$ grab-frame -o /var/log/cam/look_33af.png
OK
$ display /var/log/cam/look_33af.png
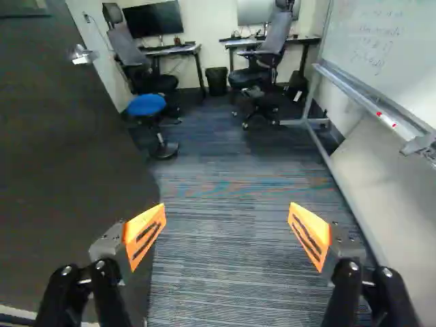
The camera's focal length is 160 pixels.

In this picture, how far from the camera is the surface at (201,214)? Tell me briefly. Its depth is about 4.0 feet.
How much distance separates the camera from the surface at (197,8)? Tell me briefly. 7.5 feet from the camera.
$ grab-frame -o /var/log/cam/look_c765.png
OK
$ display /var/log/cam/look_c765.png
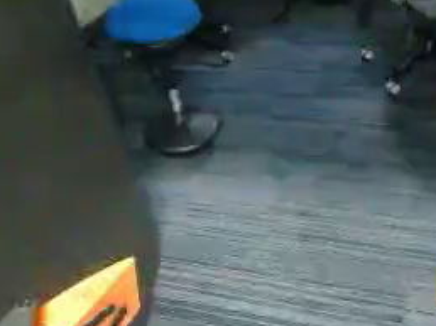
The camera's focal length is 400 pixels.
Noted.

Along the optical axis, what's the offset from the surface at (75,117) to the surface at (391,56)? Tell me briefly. Something like 4.0 feet.
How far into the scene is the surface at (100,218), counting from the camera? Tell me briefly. Somewhere near 3.1 feet.
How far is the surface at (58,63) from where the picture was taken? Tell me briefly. Somewhere near 2.7 feet.
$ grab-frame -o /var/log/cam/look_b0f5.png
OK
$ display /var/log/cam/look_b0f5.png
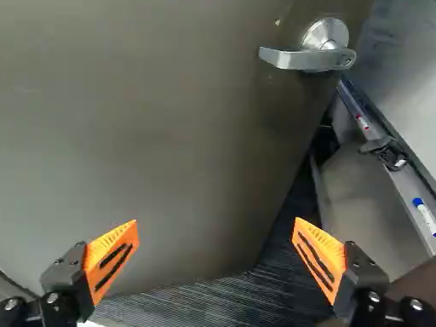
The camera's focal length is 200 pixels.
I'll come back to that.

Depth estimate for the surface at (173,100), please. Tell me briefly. Close to 1.1 feet.
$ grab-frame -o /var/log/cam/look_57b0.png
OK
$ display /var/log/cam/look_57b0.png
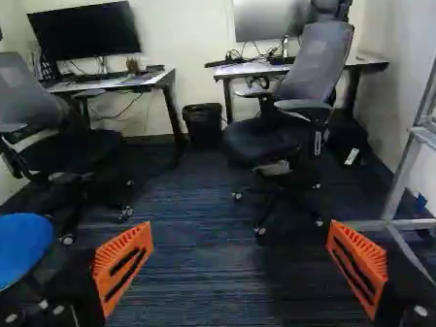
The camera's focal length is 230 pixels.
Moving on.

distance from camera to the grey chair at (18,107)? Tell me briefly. Close to 4.5 feet.
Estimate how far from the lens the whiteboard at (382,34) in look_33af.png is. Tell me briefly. About 2.5 feet from the camera.
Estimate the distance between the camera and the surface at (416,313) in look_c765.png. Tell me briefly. I'd estimate 3.4 feet.
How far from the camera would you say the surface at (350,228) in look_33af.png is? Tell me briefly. That's 3.4 feet.
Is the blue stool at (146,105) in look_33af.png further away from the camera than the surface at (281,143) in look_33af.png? no
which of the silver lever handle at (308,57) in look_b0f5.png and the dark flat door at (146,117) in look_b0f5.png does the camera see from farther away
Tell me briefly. The dark flat door lies farther out.
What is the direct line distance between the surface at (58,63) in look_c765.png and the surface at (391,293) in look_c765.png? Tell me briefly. About 3.3 feet.
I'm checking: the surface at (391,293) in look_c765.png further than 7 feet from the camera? no
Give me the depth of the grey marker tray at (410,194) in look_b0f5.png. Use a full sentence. The camera is 1.9 feet from the grey marker tray at (410,194) in look_b0f5.png.
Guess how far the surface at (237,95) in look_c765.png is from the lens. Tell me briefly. Depth: 6.6 feet.
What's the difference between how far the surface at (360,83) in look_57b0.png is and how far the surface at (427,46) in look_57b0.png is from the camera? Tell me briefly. Around 2.6 feet deeper.
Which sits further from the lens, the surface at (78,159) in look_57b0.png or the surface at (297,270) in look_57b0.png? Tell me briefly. The surface at (78,159) in look_57b0.png is more distant.
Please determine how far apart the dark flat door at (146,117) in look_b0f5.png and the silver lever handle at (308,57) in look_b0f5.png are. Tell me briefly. The distance is about 0.9 feet.
